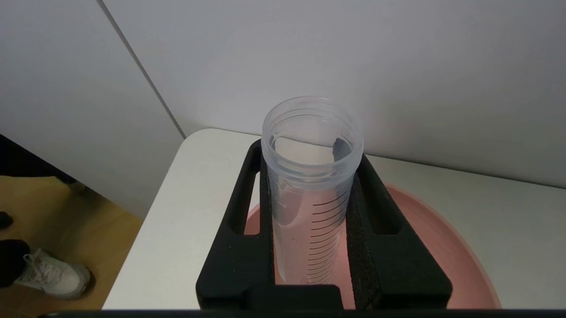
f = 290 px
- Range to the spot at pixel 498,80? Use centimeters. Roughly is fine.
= 17
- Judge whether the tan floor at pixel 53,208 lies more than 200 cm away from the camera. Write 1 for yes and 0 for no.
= 0
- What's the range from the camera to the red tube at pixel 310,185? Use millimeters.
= 95
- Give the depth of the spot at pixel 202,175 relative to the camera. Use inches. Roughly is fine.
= 11
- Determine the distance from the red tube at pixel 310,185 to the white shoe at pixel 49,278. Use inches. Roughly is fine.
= 45
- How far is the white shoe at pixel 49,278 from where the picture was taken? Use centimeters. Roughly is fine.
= 89
